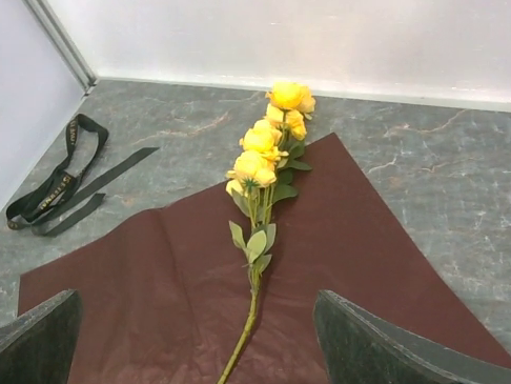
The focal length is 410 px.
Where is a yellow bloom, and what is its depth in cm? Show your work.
Location: (286, 95)
Edge pixels: (267, 93), (302, 96)
Size in pixels = √((302 − 267)² + (96 − 93)²) = 35 px
Actual size ≈ 4.8 cm
Distance = focal length × actual size / size in pixels = 410 × 4.8 / 35 = 56.2 cm
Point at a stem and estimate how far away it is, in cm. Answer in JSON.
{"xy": [257, 276], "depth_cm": 49.2}
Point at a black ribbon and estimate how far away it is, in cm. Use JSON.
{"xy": [58, 195], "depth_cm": 71.0}
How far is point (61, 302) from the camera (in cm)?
13.1
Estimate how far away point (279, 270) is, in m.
0.509
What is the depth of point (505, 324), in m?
0.400
